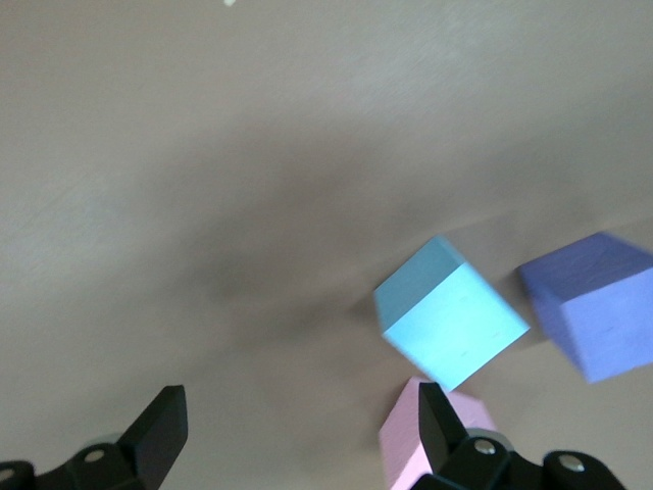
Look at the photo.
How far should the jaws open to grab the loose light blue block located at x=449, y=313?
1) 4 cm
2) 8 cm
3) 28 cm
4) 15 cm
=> 2
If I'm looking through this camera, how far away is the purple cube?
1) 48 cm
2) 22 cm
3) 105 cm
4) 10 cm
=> 2
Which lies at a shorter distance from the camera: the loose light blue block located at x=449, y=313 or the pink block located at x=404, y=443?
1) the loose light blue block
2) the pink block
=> 1
